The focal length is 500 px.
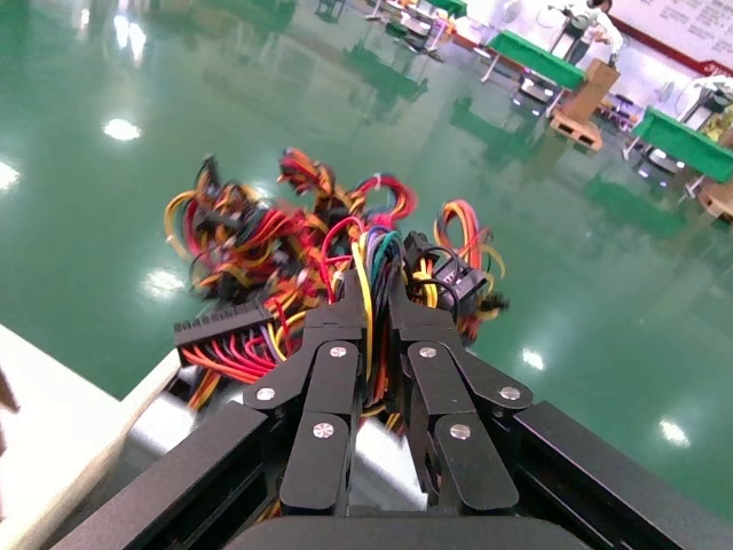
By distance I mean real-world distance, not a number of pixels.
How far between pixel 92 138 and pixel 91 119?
16.5cm

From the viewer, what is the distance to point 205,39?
3559 millimetres

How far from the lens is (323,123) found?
3248 millimetres

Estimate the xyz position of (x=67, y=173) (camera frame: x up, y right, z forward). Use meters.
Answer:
(0.406, -1.200, 1.933)

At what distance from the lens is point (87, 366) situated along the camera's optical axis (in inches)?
54.27

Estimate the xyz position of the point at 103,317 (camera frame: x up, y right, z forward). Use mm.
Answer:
(-135, -827, 1521)

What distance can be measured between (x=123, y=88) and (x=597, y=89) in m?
5.105

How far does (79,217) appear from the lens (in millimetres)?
1789

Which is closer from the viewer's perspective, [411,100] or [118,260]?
[118,260]

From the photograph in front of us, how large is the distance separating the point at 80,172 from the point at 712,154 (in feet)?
22.020

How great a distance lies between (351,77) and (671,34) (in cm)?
570.3

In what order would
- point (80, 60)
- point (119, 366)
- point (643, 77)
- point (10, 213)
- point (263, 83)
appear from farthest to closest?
point (643, 77), point (263, 83), point (80, 60), point (10, 213), point (119, 366)

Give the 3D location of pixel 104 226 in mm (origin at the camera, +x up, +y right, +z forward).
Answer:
(181, -975, 1805)

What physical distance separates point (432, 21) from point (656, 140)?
10.418 ft

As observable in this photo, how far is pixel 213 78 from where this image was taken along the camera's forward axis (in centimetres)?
310.6

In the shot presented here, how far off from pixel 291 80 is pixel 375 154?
931 mm

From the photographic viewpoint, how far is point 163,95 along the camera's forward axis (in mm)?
2695

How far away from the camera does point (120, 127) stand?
2310 mm

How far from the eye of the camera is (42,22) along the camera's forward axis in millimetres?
2776

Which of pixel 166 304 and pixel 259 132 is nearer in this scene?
pixel 166 304

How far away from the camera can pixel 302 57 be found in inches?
160.16

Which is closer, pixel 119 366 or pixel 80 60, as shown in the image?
pixel 119 366

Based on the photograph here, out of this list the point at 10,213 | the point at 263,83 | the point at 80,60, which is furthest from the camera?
the point at 263,83
